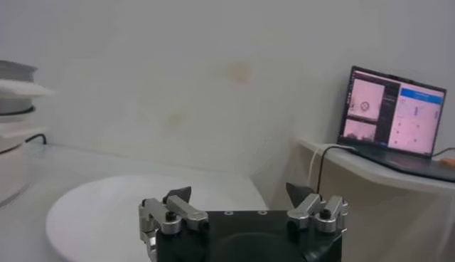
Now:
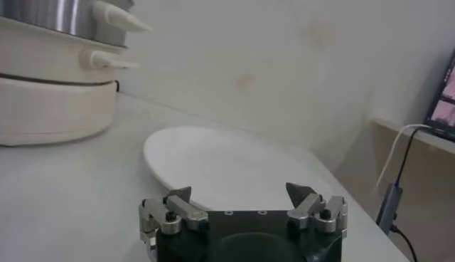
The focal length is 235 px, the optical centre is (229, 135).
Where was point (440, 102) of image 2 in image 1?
[348, 121]
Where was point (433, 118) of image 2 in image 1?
[345, 135]
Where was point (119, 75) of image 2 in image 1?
[46, 127]
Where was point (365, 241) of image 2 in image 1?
out of view
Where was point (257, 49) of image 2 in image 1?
[184, 89]
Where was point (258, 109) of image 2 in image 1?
[193, 145]
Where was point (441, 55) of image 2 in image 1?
[341, 81]
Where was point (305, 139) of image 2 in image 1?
[241, 167]
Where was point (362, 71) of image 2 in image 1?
[281, 100]
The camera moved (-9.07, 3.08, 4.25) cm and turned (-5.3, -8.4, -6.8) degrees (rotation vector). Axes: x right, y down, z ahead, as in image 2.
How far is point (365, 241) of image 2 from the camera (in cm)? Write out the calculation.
Match in image 1: out of view, so can't triangulate
Estimated depth ≈ 32.6 cm
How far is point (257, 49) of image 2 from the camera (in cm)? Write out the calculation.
Match in image 1: (184, 89)
Lens distortion: small
With the camera's turn undone = (184, 89) rotated by (5.3, 8.4, 6.8) degrees = (225, 64)
Shift in x = 225 - 257 = -32 px
Pixels from centre = 225 - 229 = -4 px
Depth = (focal length × move right - pixels from centre × move ahead) / shift = (235 × (-9.07) - (-4) × 4.25) / (-32) = (-2131.45 - (-17)) / (-32) = -2114.45 / (-32) = 66.1 cm
